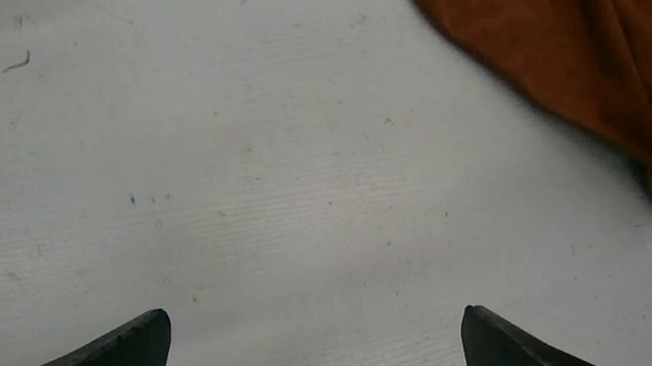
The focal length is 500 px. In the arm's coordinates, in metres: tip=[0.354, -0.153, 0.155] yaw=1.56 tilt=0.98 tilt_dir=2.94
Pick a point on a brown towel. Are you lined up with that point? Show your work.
Brown towel: pixel (611, 18)
Going straight down, the gripper lands at: (259, 300)
Offset right in the image ~ 0.237 m
Offset up in the image ~ 0.195 m
Image right, in the arm's axes = (cos(yaw), sin(yaw)) = (cos(1.56), sin(1.56)) = (0.011, 1.000)
Image up, in the arm's axes = (-sin(yaw), cos(yaw)) = (-1.000, 0.011)
Move = offset right * image right + offset up * image up = 0.237 * (0.011, 1.000) + 0.195 * (-1.000, 0.011) = (-0.192, 0.239) m
Goal = tip + move = (0.354, -0.153) + (-0.192, 0.239) = (0.162, 0.086) m
Distance to move = sqrt((-0.192)**2 + 0.239**2) = 0.307 m
Lined up (within 0.02 m)? 0.307 >= 0.02, so no
